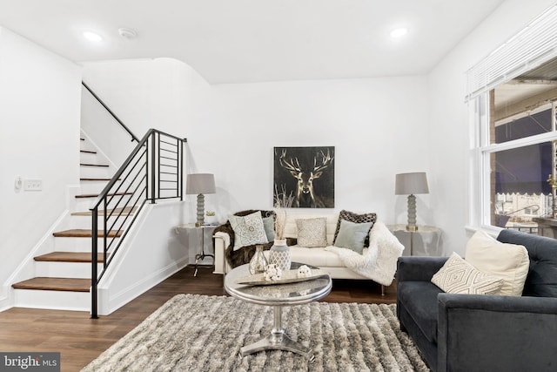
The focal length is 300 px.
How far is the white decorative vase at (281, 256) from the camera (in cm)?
239.1
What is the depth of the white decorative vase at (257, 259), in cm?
235.7
